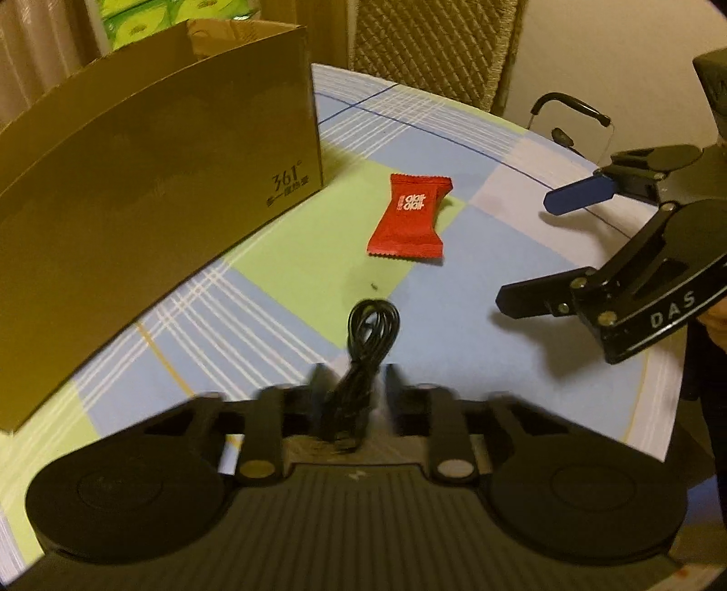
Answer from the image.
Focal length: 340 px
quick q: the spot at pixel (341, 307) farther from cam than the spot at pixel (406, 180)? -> No.
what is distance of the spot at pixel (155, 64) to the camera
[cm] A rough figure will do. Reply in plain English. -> About 23 centimeters.
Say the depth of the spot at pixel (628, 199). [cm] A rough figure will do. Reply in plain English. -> It's roughly 24 centimeters from the lens.
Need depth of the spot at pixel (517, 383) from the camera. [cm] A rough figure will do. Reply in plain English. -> It's 16 centimeters away.
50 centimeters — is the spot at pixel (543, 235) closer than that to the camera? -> Yes.
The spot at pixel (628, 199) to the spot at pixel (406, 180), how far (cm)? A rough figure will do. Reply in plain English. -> It comes to 23 centimeters.
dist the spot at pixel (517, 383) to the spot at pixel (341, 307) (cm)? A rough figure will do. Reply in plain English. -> Just about 11 centimeters.
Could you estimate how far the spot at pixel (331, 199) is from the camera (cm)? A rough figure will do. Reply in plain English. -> It's about 24 centimeters away.
